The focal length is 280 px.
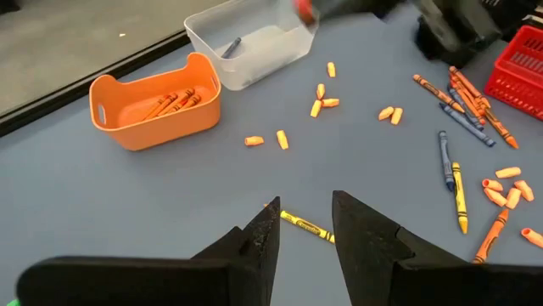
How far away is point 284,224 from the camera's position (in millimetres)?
312

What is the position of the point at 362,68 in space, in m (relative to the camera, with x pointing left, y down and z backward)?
(-0.147, -0.144, -0.455)

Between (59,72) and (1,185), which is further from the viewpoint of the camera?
(59,72)

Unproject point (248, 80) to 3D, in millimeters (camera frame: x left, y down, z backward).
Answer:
(39, -115, -421)

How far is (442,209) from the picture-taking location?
0.323 meters

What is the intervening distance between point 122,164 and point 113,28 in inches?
80.64

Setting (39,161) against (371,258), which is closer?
(371,258)

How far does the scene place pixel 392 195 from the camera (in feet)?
1.092

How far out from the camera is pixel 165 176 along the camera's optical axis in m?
0.345

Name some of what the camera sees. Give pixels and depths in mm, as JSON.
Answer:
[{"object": "yellow crayon", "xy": [307, 227], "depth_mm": 308}]

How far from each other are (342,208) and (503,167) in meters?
0.385

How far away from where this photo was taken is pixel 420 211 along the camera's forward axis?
32.2cm

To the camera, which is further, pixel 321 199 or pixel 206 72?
pixel 206 72

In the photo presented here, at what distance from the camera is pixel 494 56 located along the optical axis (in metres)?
0.471

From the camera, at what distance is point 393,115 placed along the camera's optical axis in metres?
0.394

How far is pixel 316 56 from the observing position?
0.471 meters

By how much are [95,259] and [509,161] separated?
1.530ft

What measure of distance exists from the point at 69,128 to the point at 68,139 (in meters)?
0.020
